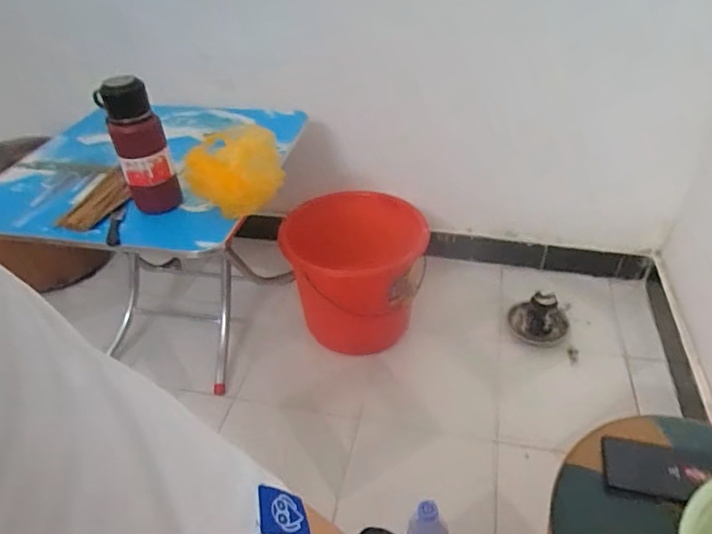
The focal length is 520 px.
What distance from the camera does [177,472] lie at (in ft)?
0.65

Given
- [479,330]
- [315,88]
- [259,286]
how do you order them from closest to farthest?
[315,88] → [479,330] → [259,286]

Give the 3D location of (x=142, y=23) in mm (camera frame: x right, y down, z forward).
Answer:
(-488, -557, 1193)

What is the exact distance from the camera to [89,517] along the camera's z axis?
0.17 m

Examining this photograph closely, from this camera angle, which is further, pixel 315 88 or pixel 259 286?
pixel 259 286

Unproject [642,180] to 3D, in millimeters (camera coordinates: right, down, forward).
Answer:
(747, -226, 1359)

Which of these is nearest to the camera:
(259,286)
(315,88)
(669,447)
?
(669,447)

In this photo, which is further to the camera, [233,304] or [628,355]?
[233,304]

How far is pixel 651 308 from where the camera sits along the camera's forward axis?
140.2 centimetres

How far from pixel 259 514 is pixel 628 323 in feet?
4.54

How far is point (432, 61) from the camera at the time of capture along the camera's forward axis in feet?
3.58

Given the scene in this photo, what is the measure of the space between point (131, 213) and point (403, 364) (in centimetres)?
71.0

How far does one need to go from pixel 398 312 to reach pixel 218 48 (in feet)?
2.42

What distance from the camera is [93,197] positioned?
1061 millimetres

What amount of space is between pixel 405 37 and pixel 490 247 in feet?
2.46

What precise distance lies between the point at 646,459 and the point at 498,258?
3.215 feet

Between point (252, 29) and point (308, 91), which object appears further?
point (308, 91)

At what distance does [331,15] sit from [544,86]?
0.51 metres

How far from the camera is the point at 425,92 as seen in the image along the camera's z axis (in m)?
1.18

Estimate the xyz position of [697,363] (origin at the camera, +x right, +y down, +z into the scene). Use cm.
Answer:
(74.9, 21.0, 114.1)

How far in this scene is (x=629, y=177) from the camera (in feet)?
4.48

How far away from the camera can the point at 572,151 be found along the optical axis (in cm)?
133.4

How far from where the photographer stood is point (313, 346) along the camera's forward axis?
1378 mm
